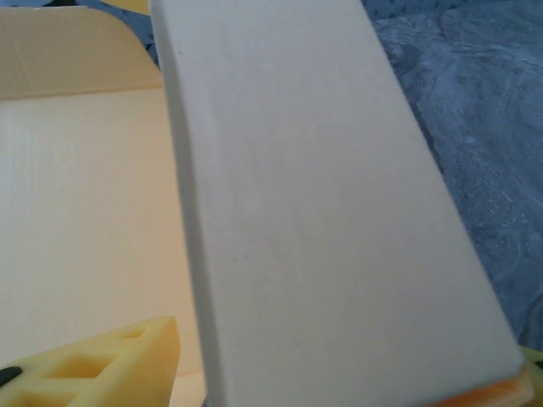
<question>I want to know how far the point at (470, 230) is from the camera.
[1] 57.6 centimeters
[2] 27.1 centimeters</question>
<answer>[2] 27.1 centimeters</answer>
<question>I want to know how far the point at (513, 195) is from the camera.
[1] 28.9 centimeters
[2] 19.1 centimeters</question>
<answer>[1] 28.9 centimeters</answer>
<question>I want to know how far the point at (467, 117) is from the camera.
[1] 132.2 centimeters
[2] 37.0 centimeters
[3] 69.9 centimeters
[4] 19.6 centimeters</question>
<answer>[2] 37.0 centimeters</answer>
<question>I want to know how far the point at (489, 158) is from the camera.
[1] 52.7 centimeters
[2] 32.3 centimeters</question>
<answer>[2] 32.3 centimeters</answer>
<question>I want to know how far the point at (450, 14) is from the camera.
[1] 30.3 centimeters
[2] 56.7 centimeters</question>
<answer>[2] 56.7 centimeters</answer>
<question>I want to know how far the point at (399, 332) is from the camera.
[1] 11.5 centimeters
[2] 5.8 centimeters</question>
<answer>[2] 5.8 centimeters</answer>
